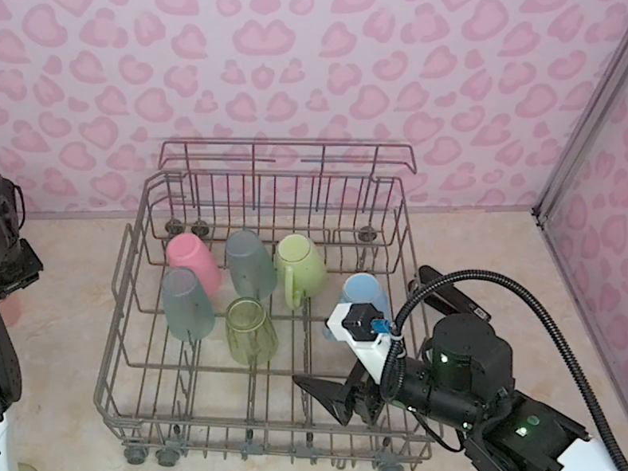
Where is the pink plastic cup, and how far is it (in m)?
(187, 250), 0.982 m
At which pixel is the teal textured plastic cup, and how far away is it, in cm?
(253, 272), 101.1 cm
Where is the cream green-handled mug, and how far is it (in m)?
(301, 265), 0.970 m
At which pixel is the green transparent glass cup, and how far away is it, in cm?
(249, 331), 90.9 cm
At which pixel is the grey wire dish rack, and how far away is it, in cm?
(233, 268), 101.7 cm
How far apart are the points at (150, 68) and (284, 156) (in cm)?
30.7
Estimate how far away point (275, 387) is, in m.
0.97
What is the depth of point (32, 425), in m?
0.94
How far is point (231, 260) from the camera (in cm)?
99.5
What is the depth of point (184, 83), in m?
1.04
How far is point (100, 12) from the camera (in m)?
0.94
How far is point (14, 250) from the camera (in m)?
0.88
